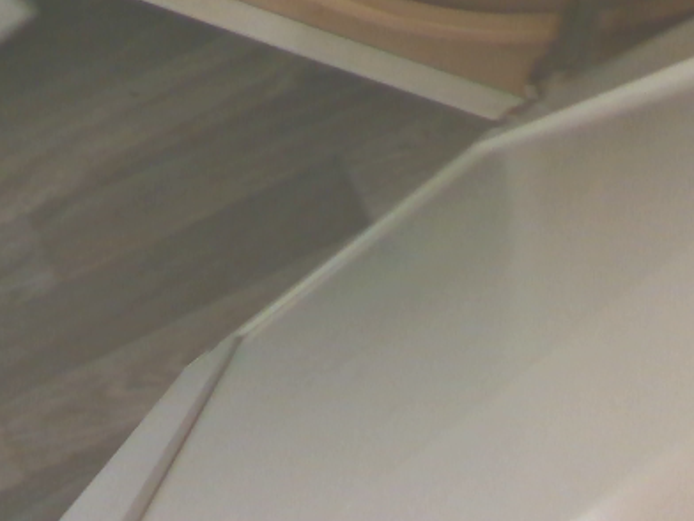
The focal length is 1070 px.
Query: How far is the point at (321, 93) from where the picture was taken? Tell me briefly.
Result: I'd estimate 872 mm.
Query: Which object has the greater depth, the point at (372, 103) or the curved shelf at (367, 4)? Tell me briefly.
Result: The point at (372, 103), I'd say.
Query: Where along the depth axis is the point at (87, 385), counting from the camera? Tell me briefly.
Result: Approximately 874 mm.
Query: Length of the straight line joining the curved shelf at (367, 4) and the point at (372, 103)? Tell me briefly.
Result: My estimate is 164 mm.
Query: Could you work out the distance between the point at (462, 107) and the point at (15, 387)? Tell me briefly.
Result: About 422 mm apart.
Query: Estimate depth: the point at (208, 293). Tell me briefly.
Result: That's 875 mm.
